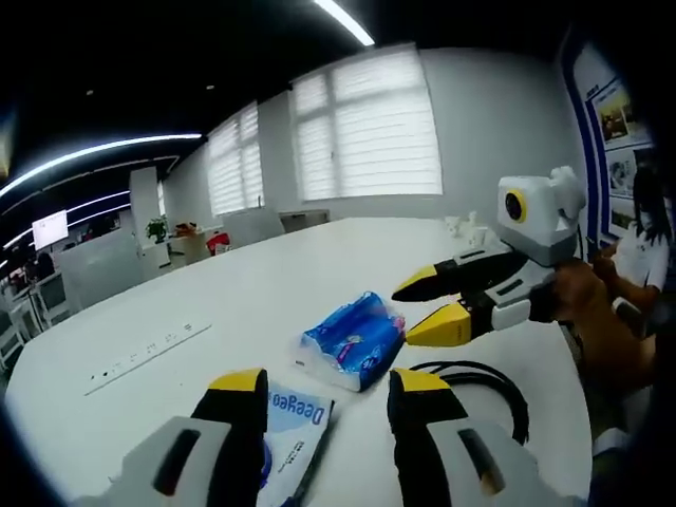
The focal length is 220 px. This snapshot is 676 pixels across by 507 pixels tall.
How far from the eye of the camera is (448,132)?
1.541 m

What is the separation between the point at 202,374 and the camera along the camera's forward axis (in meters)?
0.228

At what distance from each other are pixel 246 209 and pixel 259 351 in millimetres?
3369

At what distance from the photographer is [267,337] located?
0.311 m

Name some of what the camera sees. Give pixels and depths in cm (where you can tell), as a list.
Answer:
- flat white-and-blue wipes packet [295, 423]: 15.7 cm
- crinkly blue plastic tissue pack [353, 340]: 24.0 cm
- black coiled cable [481, 386]

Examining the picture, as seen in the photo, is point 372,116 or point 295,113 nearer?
point 372,116

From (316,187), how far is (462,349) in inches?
97.10

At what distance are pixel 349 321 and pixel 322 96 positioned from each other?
8.786ft

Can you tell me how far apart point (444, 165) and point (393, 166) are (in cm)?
49.1

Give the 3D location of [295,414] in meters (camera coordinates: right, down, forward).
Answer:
(-0.036, 0.128, 0.166)

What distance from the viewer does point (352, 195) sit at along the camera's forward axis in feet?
7.412

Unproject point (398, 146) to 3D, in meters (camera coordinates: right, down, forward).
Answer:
(0.595, -1.157, 1.840)

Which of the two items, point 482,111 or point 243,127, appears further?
point 243,127

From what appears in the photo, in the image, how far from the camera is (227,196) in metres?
3.400

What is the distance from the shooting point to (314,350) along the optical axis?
0.726 feet

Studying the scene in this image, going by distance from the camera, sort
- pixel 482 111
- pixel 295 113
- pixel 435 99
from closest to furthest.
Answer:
pixel 482 111 → pixel 435 99 → pixel 295 113

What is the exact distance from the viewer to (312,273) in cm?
57.0

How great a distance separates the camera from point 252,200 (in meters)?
3.083
